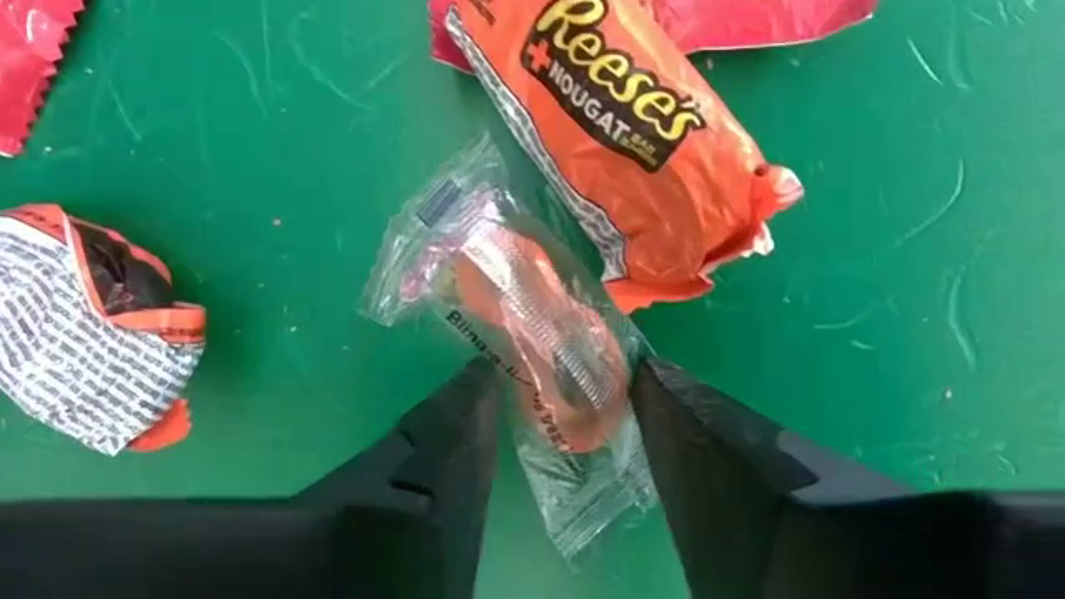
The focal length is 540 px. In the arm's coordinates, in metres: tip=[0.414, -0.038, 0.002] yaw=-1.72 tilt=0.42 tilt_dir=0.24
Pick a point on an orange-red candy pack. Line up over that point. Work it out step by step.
Orange-red candy pack: at (634, 138)
Spot straight below the gripper: (582, 390)
Offset right in the picture ≈ 0.010 m
Offset up in the picture ≈ 0.043 m
Picture right, in the arm's axes = (cos(yaw), sin(yaw)) = (cos(-1.72), sin(-1.72)) = (-0.149, -0.989)
Picture up, in the arm's axes = (-sin(yaw), cos(yaw)) = (0.989, -0.149)
Move = offset right * picture right + offset up * picture up = 0.010 * (-0.149, -0.989) + 0.043 * (0.989, -0.149) = (0.041, -0.016) m
Target = tip + move = (0.414, -0.038) + (0.041, -0.016) = (0.455, -0.054) m
Distance to move = sqrt(0.041^2 + (-0.016)^2) = 0.044 m
Lined up to begin with (within 0.02 m)? 0.044 >= 0.02, so no
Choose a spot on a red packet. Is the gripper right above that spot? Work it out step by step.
Red packet: at (30, 57)
Spot straight below the gripper: (582, 390)
Offset right in the picture ≈ -0.122 m
Offset up in the picture ≈ 0.073 m
Picture right, in the arm's axes = (cos(yaw), sin(yaw)) = (cos(-1.72), sin(-1.72)) = (-0.149, -0.989)
Picture up, in the arm's axes = (-sin(yaw), cos(yaw)) = (0.989, -0.149)
Move = offset right * picture right + offset up * picture up = -0.122 * (-0.149, -0.989) + 0.073 * (0.989, -0.149) = (0.090, 0.110) m
Target = tip + move = (0.414, -0.038) + (0.090, 0.110) = (0.504, 0.072) m
Distance to move = sqrt(0.090^2 + 0.110^2) = 0.142 m
Lined up (within 0.02 m)? 0.142 >= 0.02, so no
